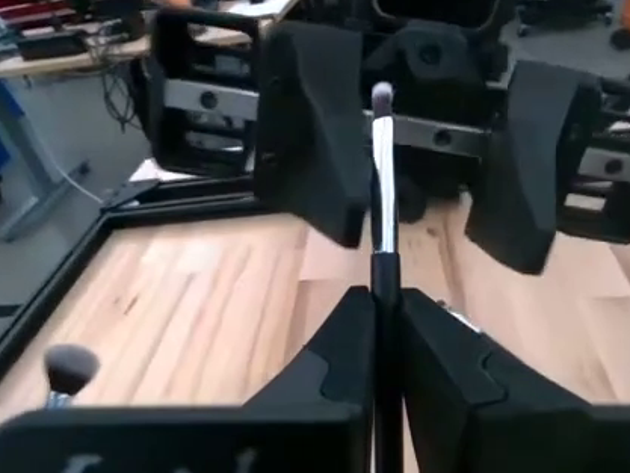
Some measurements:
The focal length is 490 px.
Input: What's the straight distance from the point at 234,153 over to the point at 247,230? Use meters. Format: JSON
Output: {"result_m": 0.361}
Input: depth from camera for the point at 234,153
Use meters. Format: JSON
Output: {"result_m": 0.181}
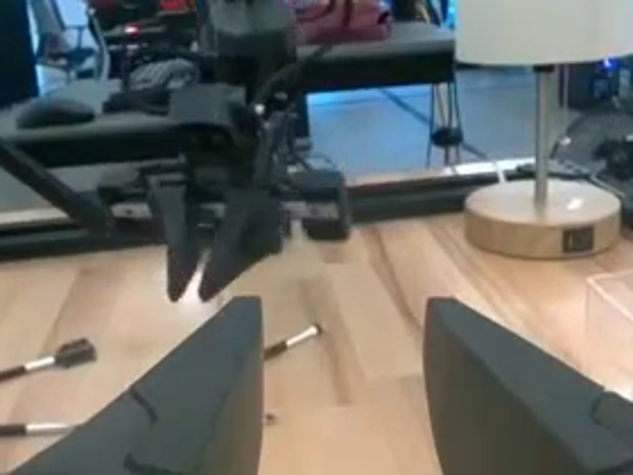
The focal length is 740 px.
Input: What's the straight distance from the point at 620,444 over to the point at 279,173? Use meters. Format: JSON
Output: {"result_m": 0.453}
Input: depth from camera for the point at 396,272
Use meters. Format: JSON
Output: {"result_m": 0.649}
